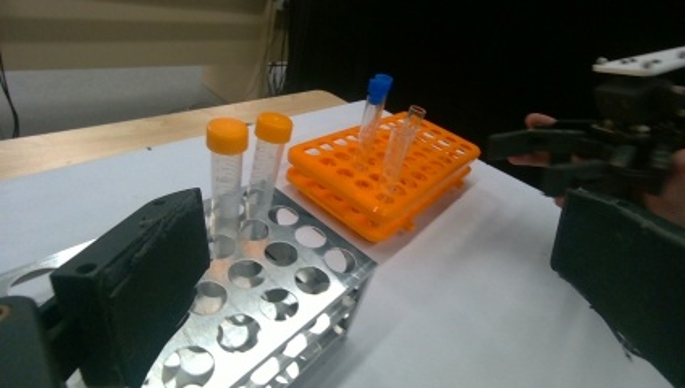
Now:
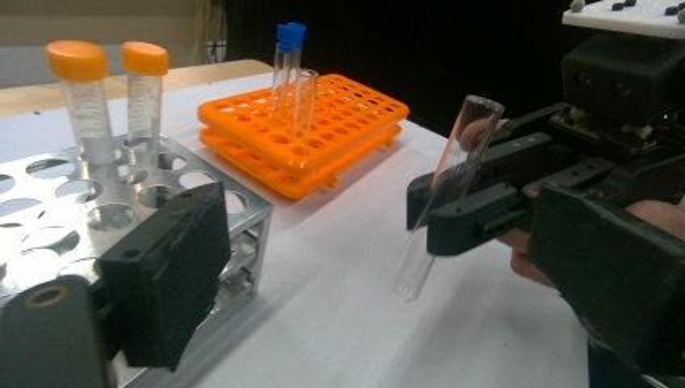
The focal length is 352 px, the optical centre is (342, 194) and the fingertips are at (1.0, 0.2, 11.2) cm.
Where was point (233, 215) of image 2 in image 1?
[342, 274]
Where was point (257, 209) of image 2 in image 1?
[364, 268]
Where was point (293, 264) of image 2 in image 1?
[376, 309]
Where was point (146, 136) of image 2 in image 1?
[260, 189]
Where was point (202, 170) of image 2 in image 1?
[311, 225]
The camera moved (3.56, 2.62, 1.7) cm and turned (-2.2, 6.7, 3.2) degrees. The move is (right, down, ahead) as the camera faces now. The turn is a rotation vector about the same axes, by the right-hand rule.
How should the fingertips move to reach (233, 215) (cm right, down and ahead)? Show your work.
Match in image 1: (342, 274)
Lens distortion: small
Corrected for the turn = (342, 274) rotated by (2.2, -6.7, -3.2) degrees = (305, 261)
Disparity in x = 305 - 233 = 72 px
Pixels from centre = 305 - 342 = -37 px
Depth = (focal length * move right - pixels from centre * move ahead) / disparity = (352 * 3.56 - (-37) * 1.7) / 72 = (1253.12 - (-62.9)) / 72 = 1316.02 / 72 = 18.3 cm
Right of the camera = (x - centre x) * depth / focal length = (233 - 342) * 18.3 / 352 = -5.7 cm
Down from the camera = (y - centre y) * depth / focal length = (215 - 194) * 18.3 / 352 = 1.1 cm
Offset = (right, down, depth) - fingertips = (-5.7, 1.1, 18.3) - (1.0, 0.2, 11.2) = (-6.7, 0.9, 7.1) cm
Would the fingertips close on that exact spot? no
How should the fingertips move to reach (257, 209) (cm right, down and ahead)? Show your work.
Match in image 1: (364, 268)
Lens distortion: small
Corrected for the turn = (364, 268) rotated by (2.2, -6.7, -3.2) degrees = (326, 254)
Disparity in x = 326 - 257 = 69 px
Pixels from centre = 326 - 342 = -16 px
Depth = (focal length * move right - pixels from centre * move ahead) / disparity = (352 * 3.56 - (-16) * 1.7) / 69 = (1253.12 - (-27.2)) / 69 = 1280.32 / 69 = 18.6 cm
Right of the camera = (x - centre x) * depth / focal length = (257 - 342) * 18.6 / 352 = -4.5 cm
Down from the camera = (y - centre y) * depth / focal length = (209 - 194) * 18.6 / 352 = 0.8 cm
Offset = (right, down, depth) - fingertips = (-4.5, 0.8, 18.6) - (1.0, 0.2, 11.2) = (-5.5, 0.6, 7.4) cm
Would the fingertips close on that exact spot? no
